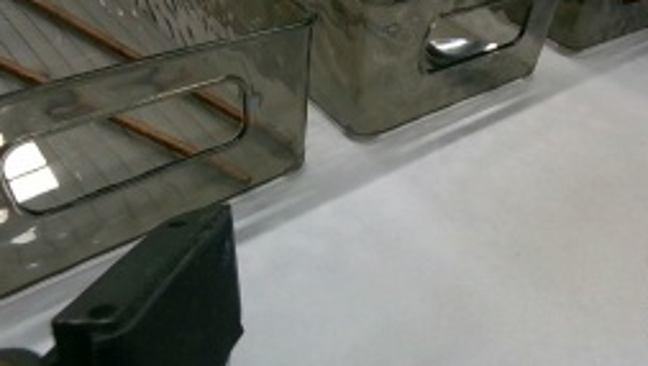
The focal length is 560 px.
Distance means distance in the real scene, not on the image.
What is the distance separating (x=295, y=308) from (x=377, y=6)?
0.13m

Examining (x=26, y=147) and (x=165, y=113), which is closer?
(x=26, y=147)

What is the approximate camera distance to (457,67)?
292 millimetres

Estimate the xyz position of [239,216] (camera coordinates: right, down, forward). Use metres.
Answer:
(-0.035, 0.014, 0.244)

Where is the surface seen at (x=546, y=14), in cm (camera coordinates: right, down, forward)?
(13.0, -9.9, 31.1)

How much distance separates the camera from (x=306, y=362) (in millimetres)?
193

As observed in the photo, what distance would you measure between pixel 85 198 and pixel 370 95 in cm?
13.1

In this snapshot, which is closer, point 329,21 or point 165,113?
point 329,21

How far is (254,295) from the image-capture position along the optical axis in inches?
8.38

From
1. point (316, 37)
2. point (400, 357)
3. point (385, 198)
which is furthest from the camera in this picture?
point (316, 37)

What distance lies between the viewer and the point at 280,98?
0.23 metres

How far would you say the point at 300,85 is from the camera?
23.4 centimetres

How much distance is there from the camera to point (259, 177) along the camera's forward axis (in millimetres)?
252

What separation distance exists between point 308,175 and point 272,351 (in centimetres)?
9.5

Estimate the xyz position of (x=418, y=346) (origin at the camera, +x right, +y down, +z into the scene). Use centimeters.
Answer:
(3.5, 6.0, 19.8)

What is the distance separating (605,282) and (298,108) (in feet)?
0.50

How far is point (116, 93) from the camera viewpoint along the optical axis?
0.610ft

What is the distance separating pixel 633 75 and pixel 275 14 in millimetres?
264

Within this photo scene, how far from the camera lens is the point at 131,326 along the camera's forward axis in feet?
0.22

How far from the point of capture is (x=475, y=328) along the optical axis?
204 mm

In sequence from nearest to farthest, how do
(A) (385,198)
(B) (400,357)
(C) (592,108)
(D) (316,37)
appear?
(B) (400,357) < (A) (385,198) < (D) (316,37) < (C) (592,108)

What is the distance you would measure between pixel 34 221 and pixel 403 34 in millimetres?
163

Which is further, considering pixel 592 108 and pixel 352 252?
pixel 592 108
